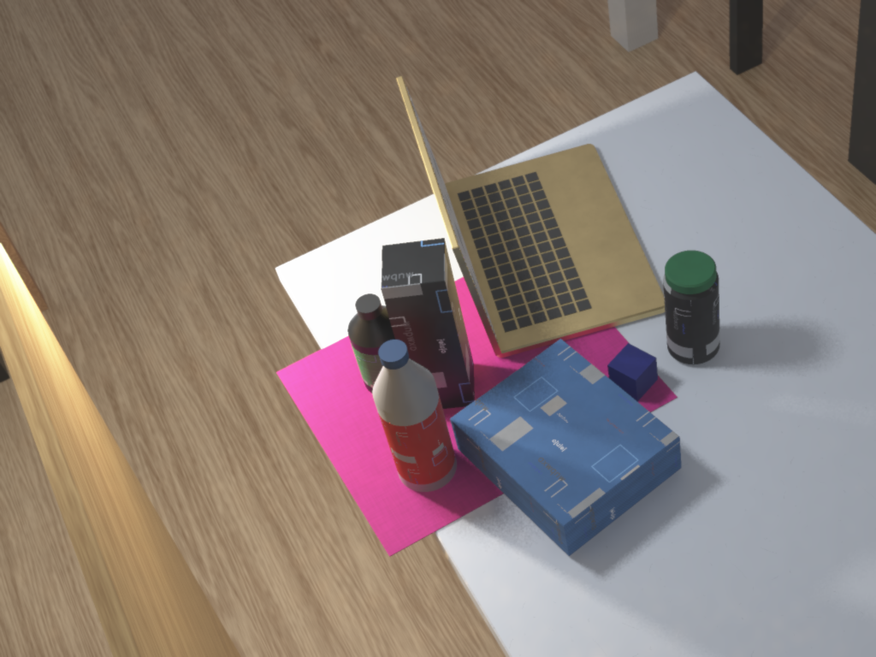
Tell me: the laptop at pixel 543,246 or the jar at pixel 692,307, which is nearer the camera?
The jar.

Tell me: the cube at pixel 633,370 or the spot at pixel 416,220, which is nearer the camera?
The cube at pixel 633,370.

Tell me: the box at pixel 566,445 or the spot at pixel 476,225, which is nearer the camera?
The box at pixel 566,445.

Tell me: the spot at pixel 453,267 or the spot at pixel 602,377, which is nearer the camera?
The spot at pixel 602,377.

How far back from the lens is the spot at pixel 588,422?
Roughly 4.9 ft.

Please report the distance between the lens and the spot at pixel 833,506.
Roughly 4.8 ft.

